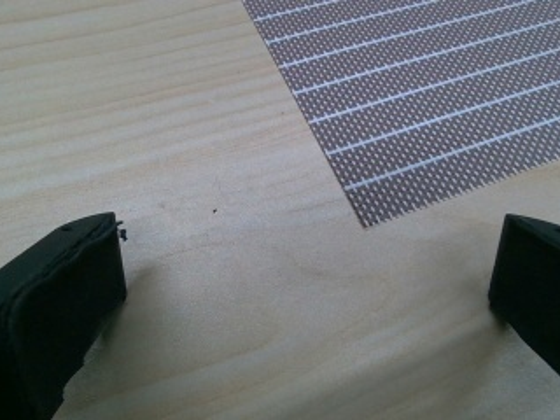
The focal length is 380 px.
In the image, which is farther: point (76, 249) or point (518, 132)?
point (518, 132)

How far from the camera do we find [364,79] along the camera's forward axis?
5.00 inches

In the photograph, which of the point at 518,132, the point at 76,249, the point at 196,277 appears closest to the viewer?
the point at 76,249

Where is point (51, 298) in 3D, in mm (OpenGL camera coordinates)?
(-37, -14, -61)

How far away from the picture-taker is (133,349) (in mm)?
89

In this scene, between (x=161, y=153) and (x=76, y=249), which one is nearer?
(x=76, y=249)

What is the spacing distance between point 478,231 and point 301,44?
0.09 m

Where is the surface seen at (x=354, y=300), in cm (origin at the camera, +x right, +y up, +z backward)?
(1.8, -2.2, -9.5)

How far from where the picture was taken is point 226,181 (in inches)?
4.30

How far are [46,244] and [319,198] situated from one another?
6.7 centimetres

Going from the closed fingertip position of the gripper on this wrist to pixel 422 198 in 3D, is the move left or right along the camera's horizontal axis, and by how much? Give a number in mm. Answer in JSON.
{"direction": "right", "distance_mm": 32}

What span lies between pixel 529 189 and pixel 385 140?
0.04 m

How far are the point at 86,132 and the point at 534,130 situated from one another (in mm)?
139

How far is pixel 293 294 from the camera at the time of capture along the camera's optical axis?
0.312ft

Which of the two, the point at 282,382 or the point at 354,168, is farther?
the point at 354,168

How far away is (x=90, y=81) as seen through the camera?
0.13 metres

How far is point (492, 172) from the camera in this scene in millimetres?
111

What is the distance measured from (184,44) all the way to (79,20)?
4.3cm

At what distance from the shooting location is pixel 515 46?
5.31 inches

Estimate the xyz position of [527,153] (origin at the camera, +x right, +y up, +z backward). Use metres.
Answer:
(0.075, 0.017, -0.115)

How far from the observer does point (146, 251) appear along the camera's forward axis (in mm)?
100

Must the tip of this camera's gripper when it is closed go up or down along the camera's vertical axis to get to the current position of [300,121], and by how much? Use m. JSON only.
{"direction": "up", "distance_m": 0.035}

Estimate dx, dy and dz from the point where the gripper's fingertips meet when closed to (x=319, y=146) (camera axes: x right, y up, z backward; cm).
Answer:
(0.4, 2.7, -0.1)

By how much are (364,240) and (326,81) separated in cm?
5.7

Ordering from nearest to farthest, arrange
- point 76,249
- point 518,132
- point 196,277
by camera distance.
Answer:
point 76,249, point 196,277, point 518,132

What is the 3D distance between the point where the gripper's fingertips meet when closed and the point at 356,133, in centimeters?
3.5

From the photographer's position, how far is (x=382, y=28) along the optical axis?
13.8 centimetres
